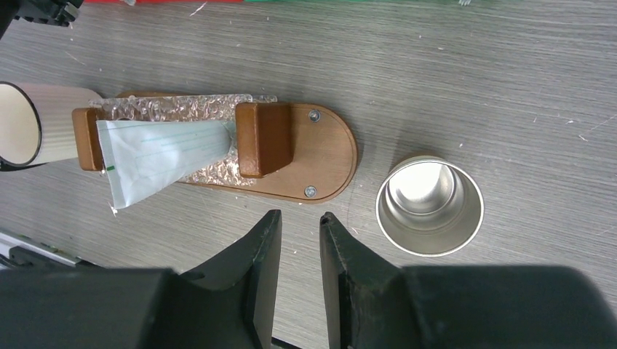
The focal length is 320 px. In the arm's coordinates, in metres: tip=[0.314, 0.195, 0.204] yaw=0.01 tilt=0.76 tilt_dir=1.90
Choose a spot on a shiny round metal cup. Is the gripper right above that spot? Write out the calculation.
Shiny round metal cup: at (429, 206)
Where the gripper would land: (350, 170)
Gap right in the picture ~ 0.078 m
Gap up in the picture ~ -0.038 m
Picture right, in the arm's axes = (cos(yaw), sin(yaw)) = (cos(0.01), sin(0.01)) = (1.000, 0.010)
Picture up, in the arm's axes = (-sin(yaw), cos(yaw)) = (-0.010, 1.000)
Move = gap right * picture right + gap up * picture up = 0.078 * (1.000, 0.010) + (-0.038) * (-0.010, 1.000) = (0.078, -0.037) m
Target = tip + move = (0.314, 0.195) + (0.078, -0.037) = (0.392, 0.158) m
Length of the move = sqrt(0.078**2 + (-0.037)**2) = 0.086 m
Lined up (within 0.02 m)? 0.086 >= 0.02, so no
